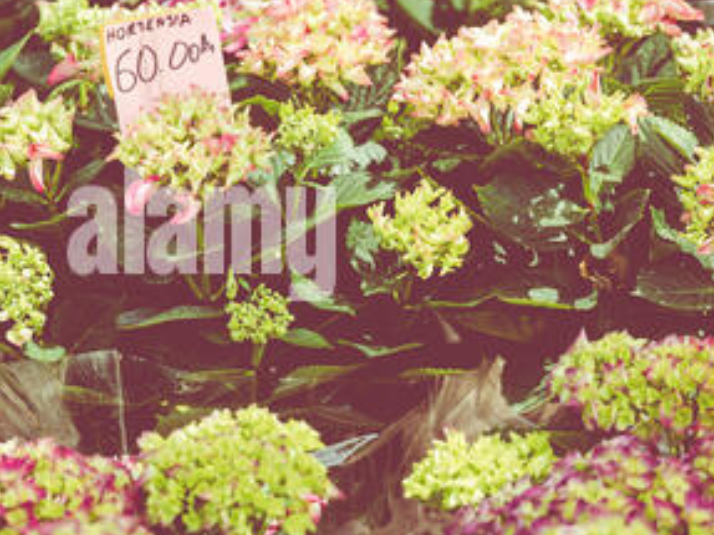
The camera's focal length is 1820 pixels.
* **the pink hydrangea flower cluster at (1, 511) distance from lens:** 0.94 m
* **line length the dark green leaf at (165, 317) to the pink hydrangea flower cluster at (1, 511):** 0.22 m
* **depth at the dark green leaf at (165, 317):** 1.12 m
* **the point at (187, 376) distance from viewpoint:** 1.14 m
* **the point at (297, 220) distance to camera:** 1.12 m
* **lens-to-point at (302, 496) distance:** 0.95 m
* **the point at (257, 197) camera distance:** 1.12 m
